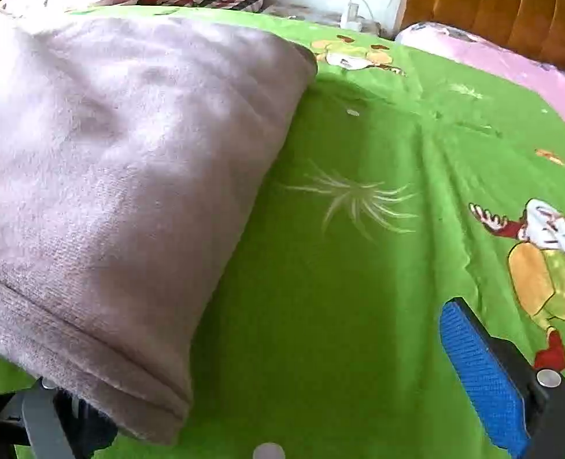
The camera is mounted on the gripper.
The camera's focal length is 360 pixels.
the surface at (475,456) depth estimate: 4 inches
distance from the surface at (493,0) to the surface at (475,157): 54 inches
the surface at (438,33) observed depth: 38 inches
farther from lens, the surface at (405,10) or the surface at (475,157): the surface at (405,10)
estimated depth of the surface at (440,220): 7 inches
less depth (the surface at (380,121) vs the surface at (493,0)): the surface at (380,121)
